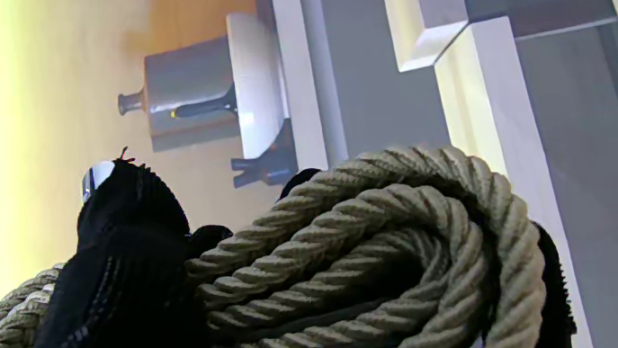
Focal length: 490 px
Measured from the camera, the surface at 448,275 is 7.8 centimeters away.
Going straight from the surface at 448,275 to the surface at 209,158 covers 39.2 centimeters.
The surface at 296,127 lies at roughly 44.7 centimeters from the camera.
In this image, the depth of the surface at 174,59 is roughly 48.6 centimeters.
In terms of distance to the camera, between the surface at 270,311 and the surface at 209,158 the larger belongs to the surface at 209,158.
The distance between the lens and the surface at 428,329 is 7.3 centimeters.
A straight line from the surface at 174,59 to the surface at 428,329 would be 45.9 centimeters long.
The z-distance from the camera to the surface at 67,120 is 48.7 centimeters.
